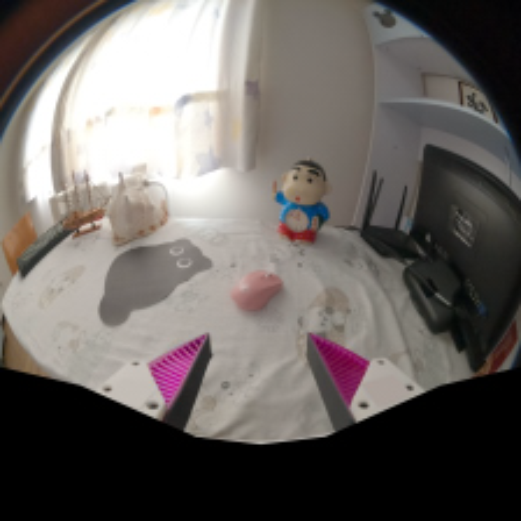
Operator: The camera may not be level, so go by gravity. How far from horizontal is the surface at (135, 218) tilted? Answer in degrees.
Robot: 88
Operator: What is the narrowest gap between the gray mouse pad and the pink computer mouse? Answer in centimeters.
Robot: 10.7
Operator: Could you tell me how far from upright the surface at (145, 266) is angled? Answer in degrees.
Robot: 88
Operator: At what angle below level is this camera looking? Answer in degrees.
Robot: 36
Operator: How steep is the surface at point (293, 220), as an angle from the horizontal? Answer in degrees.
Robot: 89
